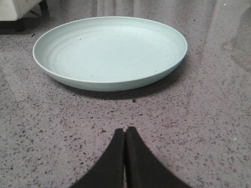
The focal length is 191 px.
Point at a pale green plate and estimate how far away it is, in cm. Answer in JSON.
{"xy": [110, 53], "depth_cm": 28.2}
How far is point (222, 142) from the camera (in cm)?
16.2
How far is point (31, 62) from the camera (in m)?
0.267
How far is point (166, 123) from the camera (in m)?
0.179
